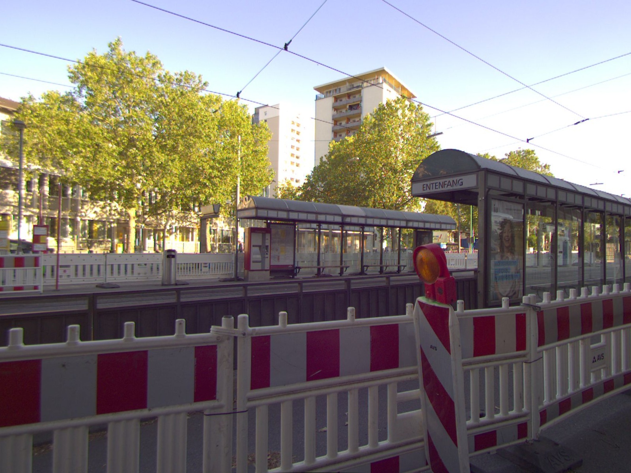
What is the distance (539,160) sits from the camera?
6705 centimetres

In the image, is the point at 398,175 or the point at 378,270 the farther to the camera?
the point at 398,175

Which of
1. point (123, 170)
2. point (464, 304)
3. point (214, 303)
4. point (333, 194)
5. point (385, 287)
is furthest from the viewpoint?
point (333, 194)

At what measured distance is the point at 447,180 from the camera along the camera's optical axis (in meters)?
7.24

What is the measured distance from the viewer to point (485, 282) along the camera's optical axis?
662cm

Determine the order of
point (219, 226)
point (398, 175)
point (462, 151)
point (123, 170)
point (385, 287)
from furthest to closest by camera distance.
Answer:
point (219, 226) → point (398, 175) → point (123, 170) → point (385, 287) → point (462, 151)

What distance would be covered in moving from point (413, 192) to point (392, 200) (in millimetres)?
41193

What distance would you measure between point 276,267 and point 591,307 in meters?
13.2

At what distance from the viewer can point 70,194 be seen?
37.2m

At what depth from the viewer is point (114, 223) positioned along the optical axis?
134 feet

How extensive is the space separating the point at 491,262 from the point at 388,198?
38525 mm

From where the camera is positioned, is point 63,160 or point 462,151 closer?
point 462,151

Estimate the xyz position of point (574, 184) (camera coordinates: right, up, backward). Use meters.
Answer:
(6.34, 1.22, -9.44)

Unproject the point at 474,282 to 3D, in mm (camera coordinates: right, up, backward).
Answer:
(2767, -757, -6714)

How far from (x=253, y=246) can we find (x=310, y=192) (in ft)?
141

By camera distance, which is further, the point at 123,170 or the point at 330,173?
the point at 330,173

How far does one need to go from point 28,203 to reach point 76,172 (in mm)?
11236

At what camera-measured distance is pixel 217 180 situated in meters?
33.3

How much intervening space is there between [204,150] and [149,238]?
1501 cm

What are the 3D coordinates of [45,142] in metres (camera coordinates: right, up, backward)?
(-18.13, 6.05, -26.33)

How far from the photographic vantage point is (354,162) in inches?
2151

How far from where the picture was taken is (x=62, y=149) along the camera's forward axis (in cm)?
2751

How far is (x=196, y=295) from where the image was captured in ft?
36.1
